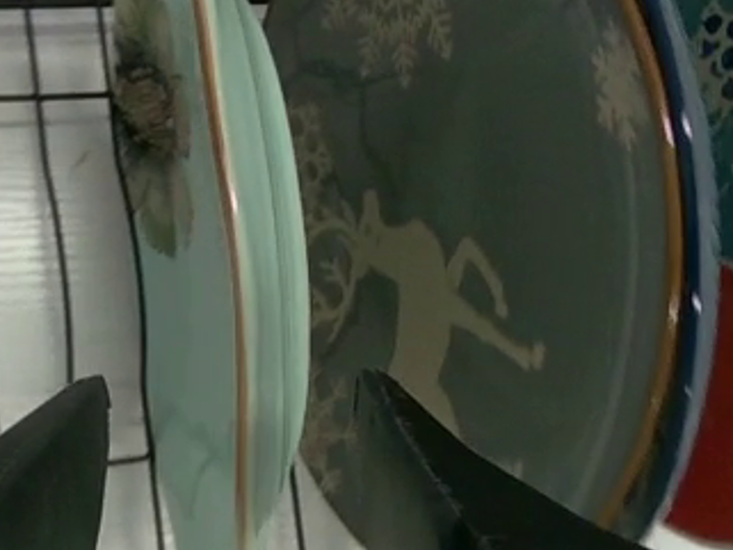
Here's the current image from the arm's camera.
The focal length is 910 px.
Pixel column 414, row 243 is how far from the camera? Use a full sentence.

Seen from the camera, pixel column 414, row 243 lies at a depth of 276mm.

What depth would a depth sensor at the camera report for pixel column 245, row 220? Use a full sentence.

Seen from the camera, pixel column 245, row 220 lies at a depth of 155mm.

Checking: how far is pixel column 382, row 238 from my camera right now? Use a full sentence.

By my estimate, pixel column 382, row 238 is 291mm from the camera.

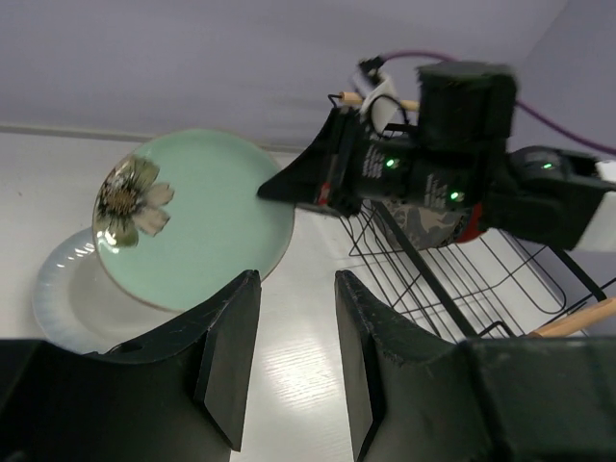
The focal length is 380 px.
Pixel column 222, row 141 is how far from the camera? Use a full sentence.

Seen from the camera, pixel column 222, row 141 lies at a depth of 393mm.

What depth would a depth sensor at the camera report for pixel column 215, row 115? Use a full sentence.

Seen from the camera, pixel column 215, row 115 lies at a depth of 706mm.

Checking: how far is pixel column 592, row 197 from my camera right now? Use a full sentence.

By my estimate, pixel column 592, row 197 is 264mm from the camera.

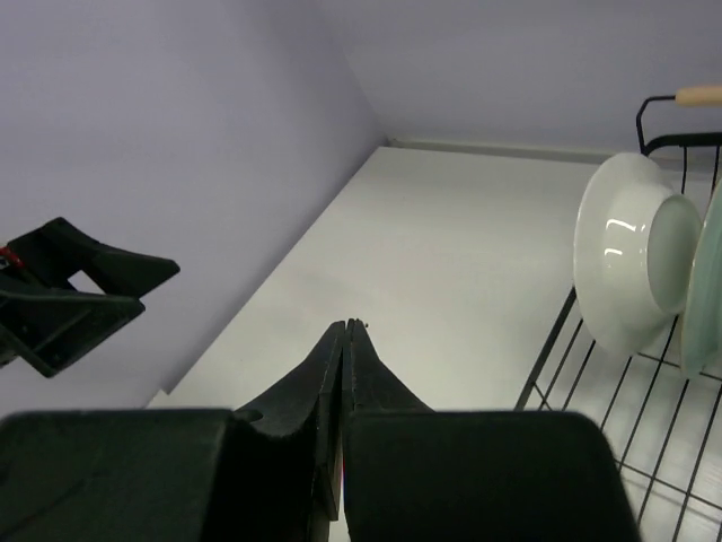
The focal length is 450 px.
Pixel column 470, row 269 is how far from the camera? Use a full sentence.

Seen from the camera, pixel column 470, row 269 lies at a depth of 655mm.

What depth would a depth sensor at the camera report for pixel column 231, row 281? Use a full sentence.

Seen from the camera, pixel column 231, row 281 lies at a depth of 891mm.

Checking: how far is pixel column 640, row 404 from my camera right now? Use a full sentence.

By my estimate, pixel column 640, row 404 is 447mm from the camera.

